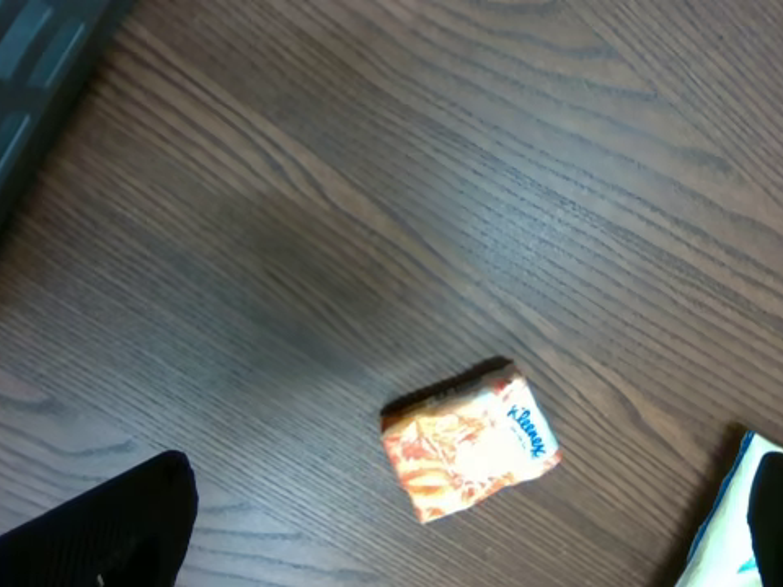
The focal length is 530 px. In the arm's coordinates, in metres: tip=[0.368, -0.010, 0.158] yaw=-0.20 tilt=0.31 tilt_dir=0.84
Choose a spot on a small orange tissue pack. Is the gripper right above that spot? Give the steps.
Small orange tissue pack: at (470, 441)
Going straight down, the gripper lands at: (405, 301)
Error right in the picture ≈ 0.028 m
Error up in the picture ≈ -0.062 m
Picture right, in the arm's axes = (cos(yaw), sin(yaw)) = (cos(-0.20), sin(-0.20)) = (0.980, -0.199)
Picture up, in the arm's axes = (-sin(yaw), cos(yaw)) = (0.199, 0.980)
Move = error right · picture right + error up · picture up = 0.028 · (0.980, -0.199) + (-0.062) · (0.199, 0.980) = (0.015, -0.066) m
Target = tip + move = (0.368, -0.010) + (0.015, -0.066) = (0.383, -0.076) m
Length of the move = √(0.015² + (-0.066)²) = 0.068 m
Lined up (within 0.02 m)? 0.068 ≥ 0.02, so no
